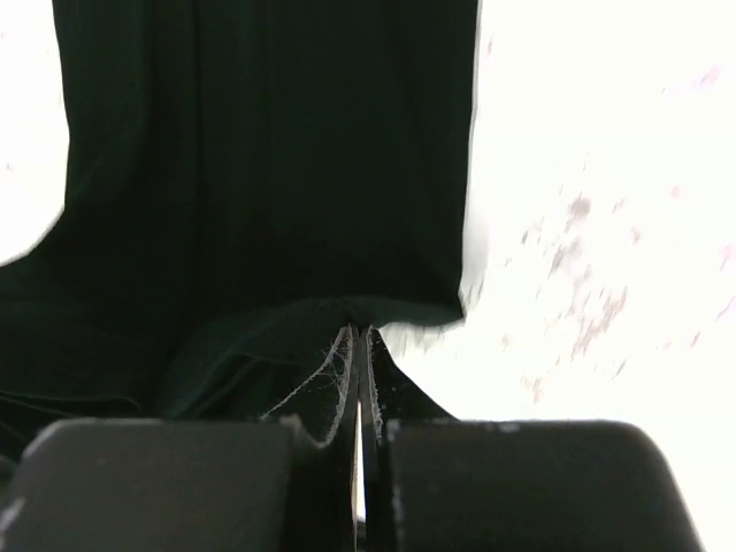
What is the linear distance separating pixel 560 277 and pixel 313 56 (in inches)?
7.77

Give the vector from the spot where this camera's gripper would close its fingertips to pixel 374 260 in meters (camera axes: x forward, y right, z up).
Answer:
(0.133, 0.007, 0.031)

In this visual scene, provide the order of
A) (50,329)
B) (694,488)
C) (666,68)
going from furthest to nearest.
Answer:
1. (50,329)
2. (694,488)
3. (666,68)

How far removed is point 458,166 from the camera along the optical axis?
10.44 inches

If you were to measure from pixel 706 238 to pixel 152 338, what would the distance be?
1.148ft

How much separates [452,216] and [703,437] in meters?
0.196

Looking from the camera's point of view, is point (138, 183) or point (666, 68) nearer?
point (666, 68)

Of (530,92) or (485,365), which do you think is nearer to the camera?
(530,92)

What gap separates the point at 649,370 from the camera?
0.858 ft

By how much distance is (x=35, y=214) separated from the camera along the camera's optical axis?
1.094ft

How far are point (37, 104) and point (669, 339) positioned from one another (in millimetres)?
445

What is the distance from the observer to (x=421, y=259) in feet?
0.902

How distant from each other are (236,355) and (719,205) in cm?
30.0

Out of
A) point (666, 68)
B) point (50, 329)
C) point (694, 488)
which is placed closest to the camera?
point (666, 68)

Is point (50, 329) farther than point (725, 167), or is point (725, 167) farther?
point (50, 329)

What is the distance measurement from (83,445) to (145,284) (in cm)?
30.4

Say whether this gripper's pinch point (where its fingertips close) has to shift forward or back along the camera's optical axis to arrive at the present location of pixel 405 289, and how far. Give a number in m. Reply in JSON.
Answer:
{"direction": "forward", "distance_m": 0.131}

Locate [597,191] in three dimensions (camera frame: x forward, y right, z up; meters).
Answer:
(0.253, 0.131, 0.049)

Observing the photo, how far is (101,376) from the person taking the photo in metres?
0.312

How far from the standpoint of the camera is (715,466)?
0.860 ft

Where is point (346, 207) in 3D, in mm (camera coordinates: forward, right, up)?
(279, -12, 43)

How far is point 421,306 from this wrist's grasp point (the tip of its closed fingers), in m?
0.135

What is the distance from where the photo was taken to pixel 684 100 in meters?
0.238

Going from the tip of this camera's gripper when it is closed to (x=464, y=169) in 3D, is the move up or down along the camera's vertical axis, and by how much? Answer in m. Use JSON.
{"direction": "up", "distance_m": 0.084}

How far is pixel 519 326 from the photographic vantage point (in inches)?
10.75

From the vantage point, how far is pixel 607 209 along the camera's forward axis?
0.253 meters

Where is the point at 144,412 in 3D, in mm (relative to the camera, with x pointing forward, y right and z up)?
(317, -158, -96)
